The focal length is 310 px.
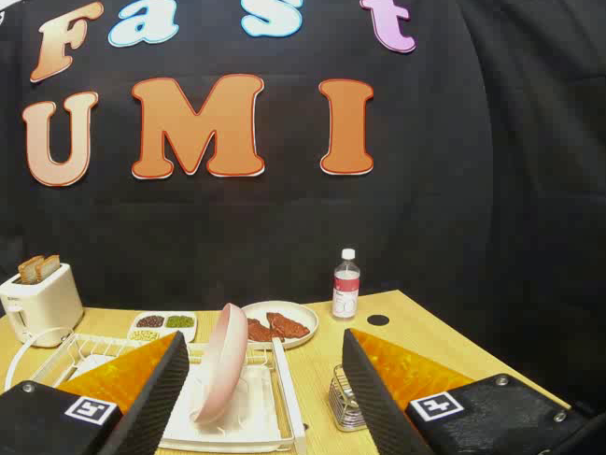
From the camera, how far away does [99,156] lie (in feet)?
2.159

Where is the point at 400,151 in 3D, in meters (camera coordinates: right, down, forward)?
(0.284, -0.243, 0.825)

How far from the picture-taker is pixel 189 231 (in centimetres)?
75.2

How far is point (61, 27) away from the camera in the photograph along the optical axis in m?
0.518

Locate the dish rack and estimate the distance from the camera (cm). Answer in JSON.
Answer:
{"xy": [291, 407], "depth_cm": 28.5}

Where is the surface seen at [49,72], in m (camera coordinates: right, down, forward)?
(-0.739, -0.528, 0.553)

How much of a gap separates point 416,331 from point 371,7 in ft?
3.472

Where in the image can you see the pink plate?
(221, 365)

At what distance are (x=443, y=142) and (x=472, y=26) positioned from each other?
530mm

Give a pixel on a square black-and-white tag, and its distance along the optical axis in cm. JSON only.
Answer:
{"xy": [91, 410], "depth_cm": 5.7}

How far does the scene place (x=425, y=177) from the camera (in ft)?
2.798

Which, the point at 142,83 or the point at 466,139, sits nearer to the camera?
the point at 142,83

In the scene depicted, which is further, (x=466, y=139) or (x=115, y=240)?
(x=466, y=139)

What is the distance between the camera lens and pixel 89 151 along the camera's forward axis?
0.648 m

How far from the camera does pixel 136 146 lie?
2.217 feet

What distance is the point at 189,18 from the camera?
62.0 cm

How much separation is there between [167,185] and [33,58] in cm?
71.7

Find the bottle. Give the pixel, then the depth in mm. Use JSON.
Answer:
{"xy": [346, 284], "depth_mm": 662}

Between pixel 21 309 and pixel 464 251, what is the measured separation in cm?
119.8

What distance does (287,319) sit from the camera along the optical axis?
0.674m
